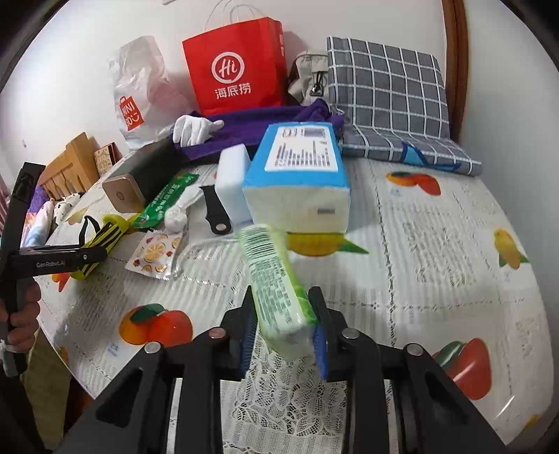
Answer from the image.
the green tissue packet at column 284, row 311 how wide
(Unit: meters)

0.025 m.

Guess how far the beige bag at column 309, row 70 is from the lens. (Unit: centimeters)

38.0 cm.

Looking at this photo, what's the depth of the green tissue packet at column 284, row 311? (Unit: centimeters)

9.4 cm.

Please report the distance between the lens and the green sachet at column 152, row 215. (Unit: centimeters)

24.8 cm.

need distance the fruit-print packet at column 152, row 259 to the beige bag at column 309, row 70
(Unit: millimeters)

488 mm.

